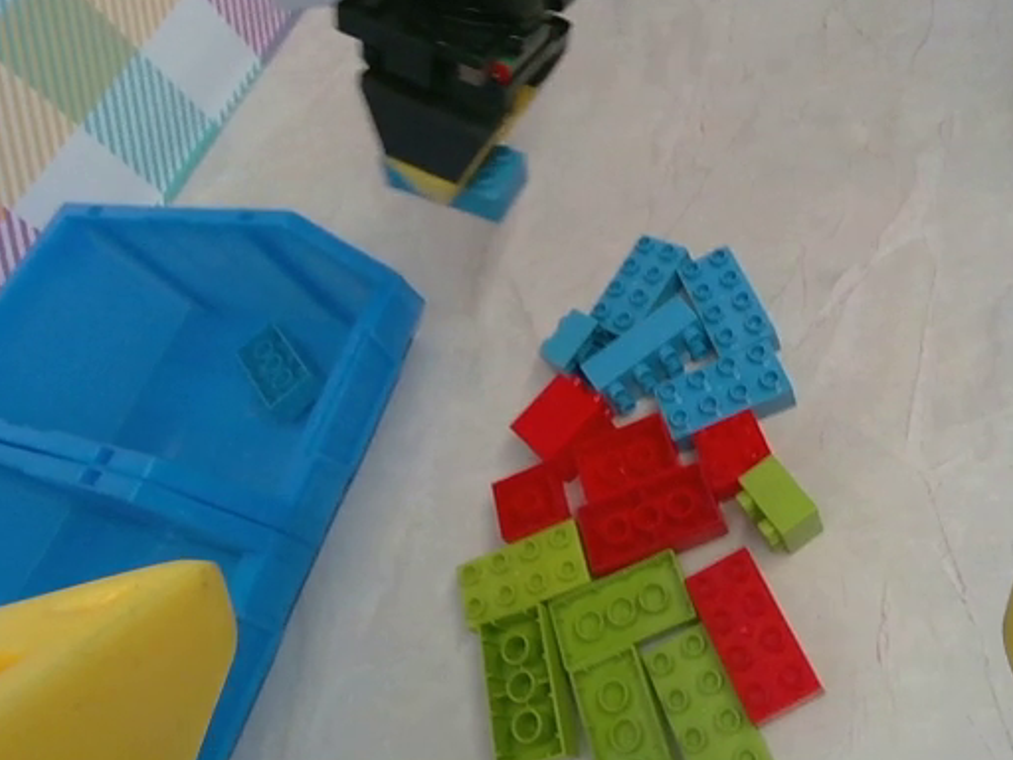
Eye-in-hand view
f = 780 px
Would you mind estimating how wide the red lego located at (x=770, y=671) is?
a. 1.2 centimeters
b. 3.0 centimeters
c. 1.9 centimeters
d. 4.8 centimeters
b. 3.0 centimeters
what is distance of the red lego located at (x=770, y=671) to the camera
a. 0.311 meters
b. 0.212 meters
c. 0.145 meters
a. 0.311 meters
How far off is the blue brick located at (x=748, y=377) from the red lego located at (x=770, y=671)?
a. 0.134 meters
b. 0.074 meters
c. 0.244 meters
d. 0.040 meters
a. 0.134 meters
